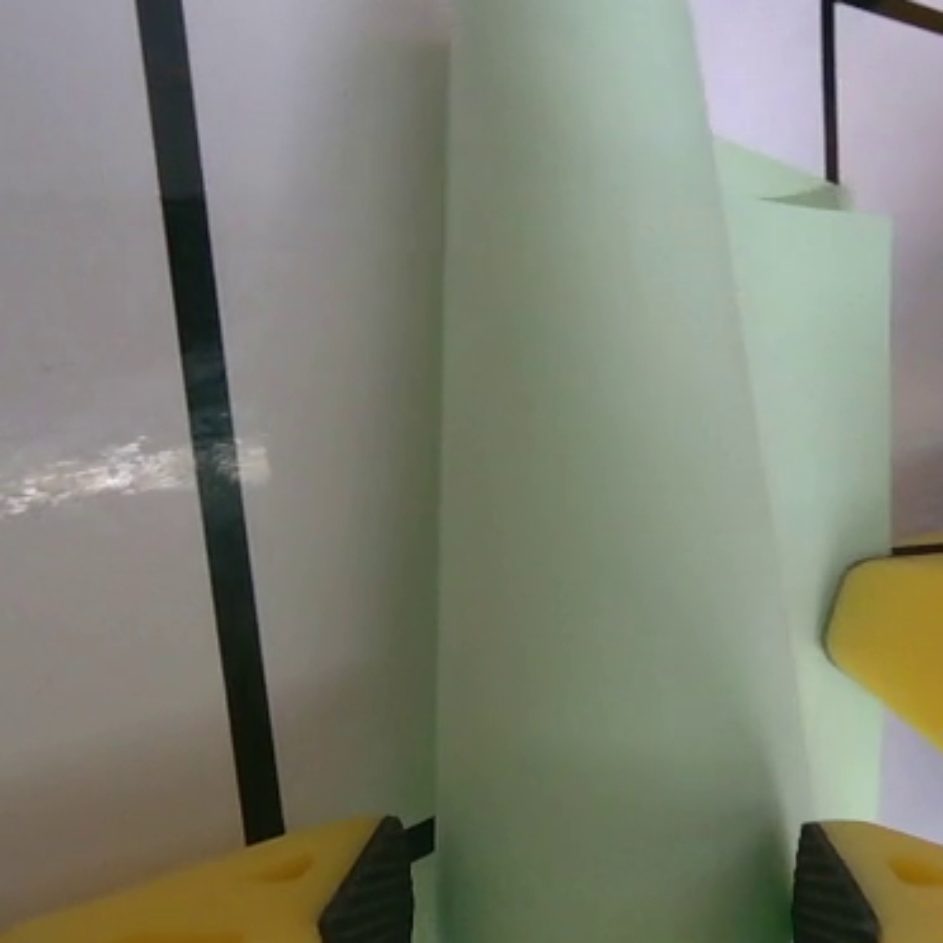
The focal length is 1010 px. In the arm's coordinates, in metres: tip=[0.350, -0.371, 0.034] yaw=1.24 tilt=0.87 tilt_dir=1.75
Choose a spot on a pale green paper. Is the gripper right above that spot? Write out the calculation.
Pale green paper: pixel (635, 576)
Spot straight below the gripper: (603, 865)
Error right in the picture: about -0.001 m
Error up in the picture: about 0.028 m
Picture right, in the arm's axes = (cos(yaw), sin(yaw)) = (cos(1.24), sin(1.24)) = (0.325, 0.946)
Picture up, in the arm's axes = (-sin(yaw), cos(yaw)) = (-0.946, 0.325)
Move = error right * picture right + error up * picture up = -0.001 * (0.325, 0.946) + 0.028 * (-0.946, 0.325) = (-0.027, 0.008) m
Goal = tip + move = (0.350, -0.371) + (-0.027, 0.008) = (0.323, -0.363) m
Length of the move = sqrt((-0.027)^2 + 0.008^2) = 0.028 m
Lined up (within 0.02 m)? 0.028 >= 0.02, so no
